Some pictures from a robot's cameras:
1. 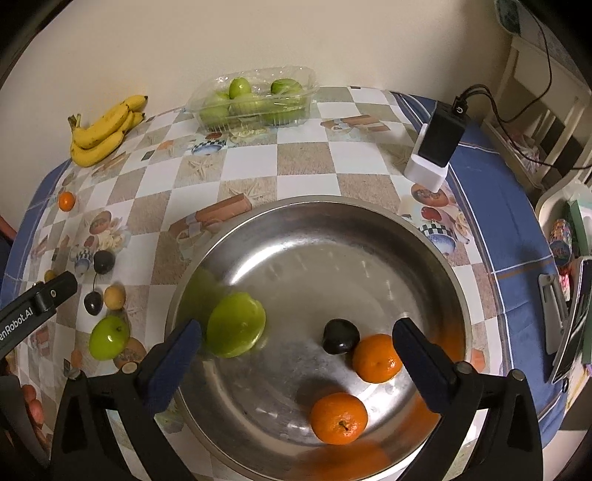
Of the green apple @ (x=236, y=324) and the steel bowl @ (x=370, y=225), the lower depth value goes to the green apple.
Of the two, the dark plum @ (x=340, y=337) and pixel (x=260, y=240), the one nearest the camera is the dark plum @ (x=340, y=337).
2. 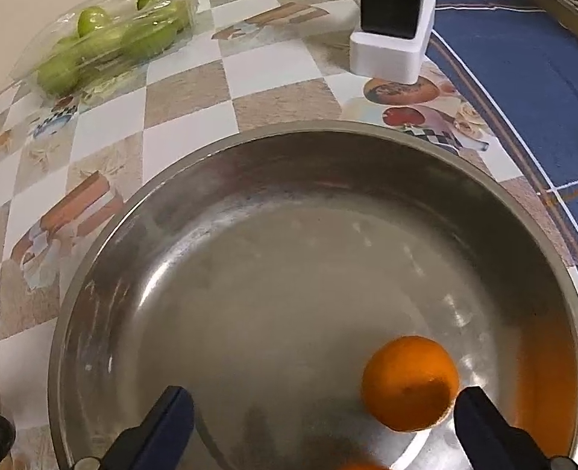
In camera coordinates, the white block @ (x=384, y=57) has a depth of two hundred twenty-four millimetres.
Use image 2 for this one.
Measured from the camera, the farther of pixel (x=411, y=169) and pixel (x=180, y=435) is pixel (x=411, y=169).
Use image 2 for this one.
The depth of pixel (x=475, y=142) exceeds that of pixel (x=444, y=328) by fifty millimetres.
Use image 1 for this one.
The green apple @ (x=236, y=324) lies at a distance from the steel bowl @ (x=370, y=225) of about one hundred thirty-four millimetres.
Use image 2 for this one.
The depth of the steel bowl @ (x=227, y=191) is one hundred ninety-two millimetres.
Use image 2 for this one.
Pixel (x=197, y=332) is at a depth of one hundred sixty-eight millimetres.
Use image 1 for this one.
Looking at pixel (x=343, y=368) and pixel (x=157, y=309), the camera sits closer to pixel (x=343, y=368).
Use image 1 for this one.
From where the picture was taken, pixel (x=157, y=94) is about three hundred nineteen millimetres away.
